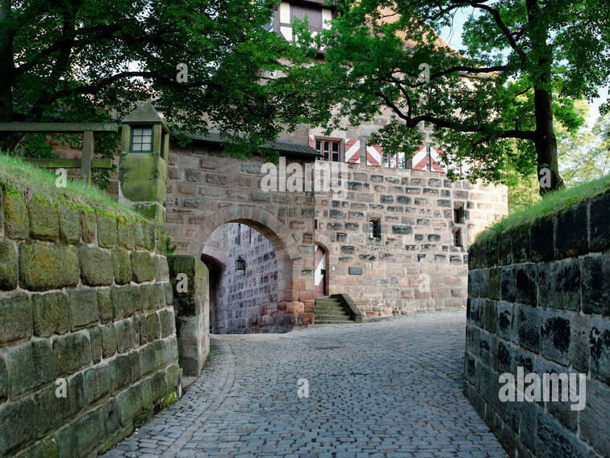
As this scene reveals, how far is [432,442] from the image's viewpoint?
188 inches

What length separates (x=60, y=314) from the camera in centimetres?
377

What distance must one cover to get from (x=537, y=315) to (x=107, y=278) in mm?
3314

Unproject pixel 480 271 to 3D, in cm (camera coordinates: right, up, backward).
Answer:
(177, -42, -581)

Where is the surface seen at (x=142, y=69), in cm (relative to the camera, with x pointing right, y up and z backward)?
(-318, 313, -1116)

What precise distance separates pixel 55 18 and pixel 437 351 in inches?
340

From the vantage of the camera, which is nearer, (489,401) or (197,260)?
(489,401)

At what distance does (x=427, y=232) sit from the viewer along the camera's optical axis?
20.7 metres

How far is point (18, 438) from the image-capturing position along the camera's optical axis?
314cm

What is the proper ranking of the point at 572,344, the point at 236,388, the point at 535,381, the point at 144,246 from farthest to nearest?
the point at 236,388 → the point at 144,246 → the point at 535,381 → the point at 572,344

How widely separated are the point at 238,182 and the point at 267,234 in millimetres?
1833

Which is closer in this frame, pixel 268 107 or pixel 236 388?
pixel 236 388

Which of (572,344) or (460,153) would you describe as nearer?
(572,344)

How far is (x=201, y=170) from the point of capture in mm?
15051

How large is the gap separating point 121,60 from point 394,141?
6126mm

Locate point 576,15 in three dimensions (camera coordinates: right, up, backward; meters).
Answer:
(4.30, 3.38, -9.02)

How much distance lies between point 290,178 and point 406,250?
5804mm

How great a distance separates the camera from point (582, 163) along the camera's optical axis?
92.4ft

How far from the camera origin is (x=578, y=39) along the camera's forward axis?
885cm

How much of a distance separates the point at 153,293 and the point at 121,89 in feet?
22.1

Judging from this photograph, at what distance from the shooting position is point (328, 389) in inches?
279

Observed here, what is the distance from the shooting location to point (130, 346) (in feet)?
17.1

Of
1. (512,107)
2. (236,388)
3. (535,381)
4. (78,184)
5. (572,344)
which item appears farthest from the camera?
(512,107)
